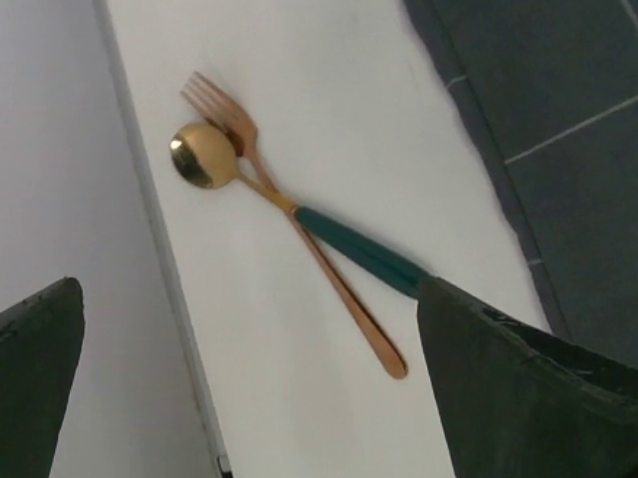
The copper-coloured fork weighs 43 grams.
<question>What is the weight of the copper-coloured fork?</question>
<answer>The copper-coloured fork weighs 43 grams.</answer>
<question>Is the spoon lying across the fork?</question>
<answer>Yes, it is.</answer>
<question>Find the left/right offset of the gold spoon located at column 198, row 157 relative to the tips of the gripper. Use cm.</question>
<answer>Measured sideways from the fingers, the position of the gold spoon located at column 198, row 157 is 3.2 centimeters left.</answer>
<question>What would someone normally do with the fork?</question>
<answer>A fork is normally used to pick up food and eat it.</answer>
<question>Test item: indicate whether the copper fork located at column 362, row 316 is located left or right of the gripper.</question>
<answer>Aligning the TCP with the copper fork located at column 362, row 316 requires a shift to the right.</answer>
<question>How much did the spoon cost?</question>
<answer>I can't tell its price.</answer>
